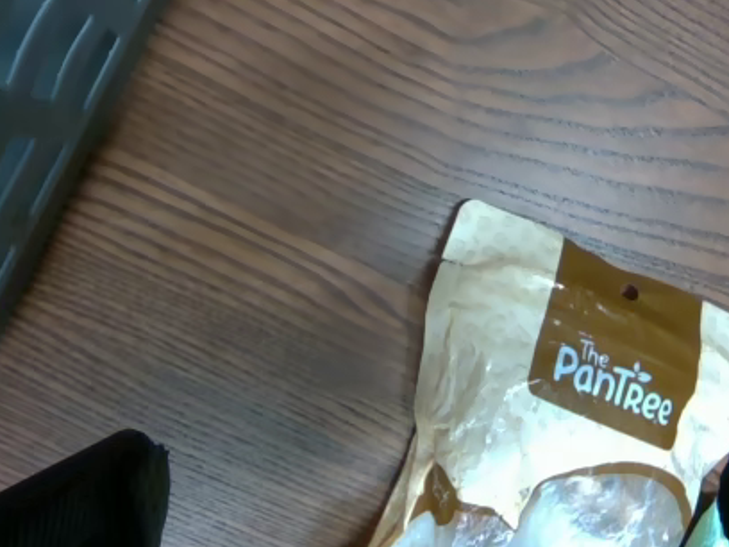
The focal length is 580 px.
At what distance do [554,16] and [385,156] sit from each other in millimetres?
89

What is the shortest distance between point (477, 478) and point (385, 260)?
3.55 inches

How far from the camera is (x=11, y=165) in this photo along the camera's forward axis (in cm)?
17.8

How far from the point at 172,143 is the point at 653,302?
0.201 meters

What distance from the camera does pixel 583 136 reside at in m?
0.228

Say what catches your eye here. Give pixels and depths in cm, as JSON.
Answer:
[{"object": "pouch", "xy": [613, 367], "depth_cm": 20.9}]

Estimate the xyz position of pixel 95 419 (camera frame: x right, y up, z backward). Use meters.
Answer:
(-0.106, -0.058, -0.245)

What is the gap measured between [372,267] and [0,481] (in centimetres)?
17.0

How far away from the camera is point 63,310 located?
24.1 centimetres

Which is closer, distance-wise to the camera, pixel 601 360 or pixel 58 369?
pixel 601 360

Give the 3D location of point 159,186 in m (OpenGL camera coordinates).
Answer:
(-0.078, 0.034, -0.235)

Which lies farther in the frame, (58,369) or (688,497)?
(58,369)

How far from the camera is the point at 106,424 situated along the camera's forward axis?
0.246 metres

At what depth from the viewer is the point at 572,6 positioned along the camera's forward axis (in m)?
0.222

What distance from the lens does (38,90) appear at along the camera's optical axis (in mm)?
167

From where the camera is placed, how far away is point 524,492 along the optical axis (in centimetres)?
21.0

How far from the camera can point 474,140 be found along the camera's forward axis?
229 mm
